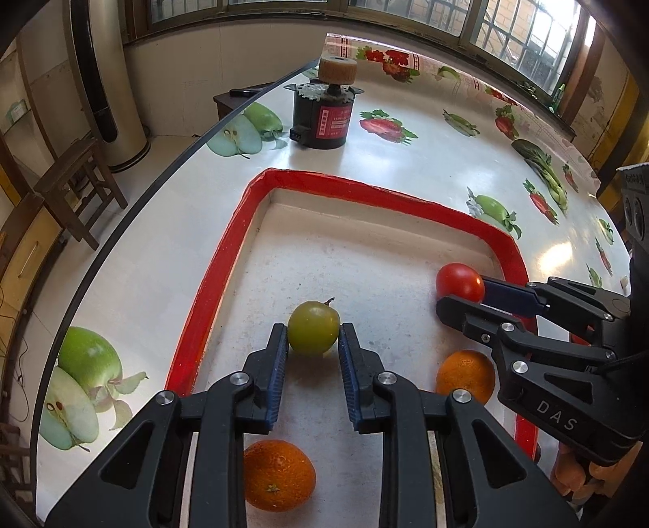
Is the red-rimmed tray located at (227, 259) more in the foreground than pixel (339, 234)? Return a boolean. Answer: true
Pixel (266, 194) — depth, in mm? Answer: approx. 164 mm
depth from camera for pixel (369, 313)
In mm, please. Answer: approx. 142 mm
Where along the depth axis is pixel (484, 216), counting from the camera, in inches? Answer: approx. 8.1 in
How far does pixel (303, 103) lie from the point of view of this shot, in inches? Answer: approx. 7.5 in
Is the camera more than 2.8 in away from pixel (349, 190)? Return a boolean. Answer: true
